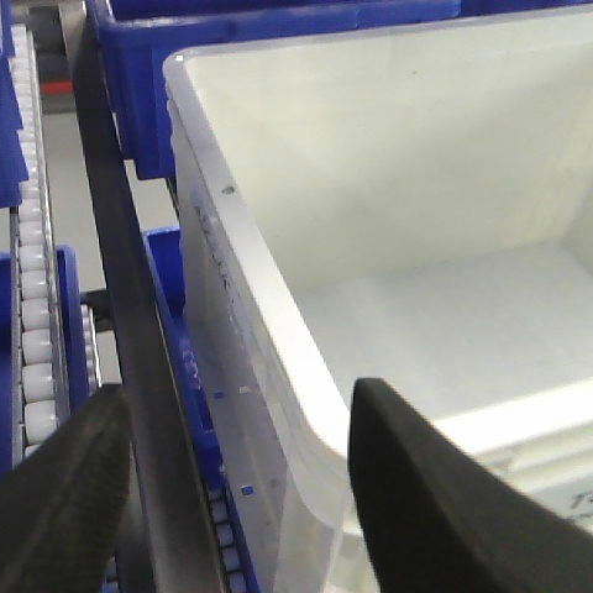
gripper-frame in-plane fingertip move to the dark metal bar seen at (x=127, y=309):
left by 8.6 centimeters and down by 14.1 centimeters
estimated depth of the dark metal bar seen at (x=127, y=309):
49.7 centimeters
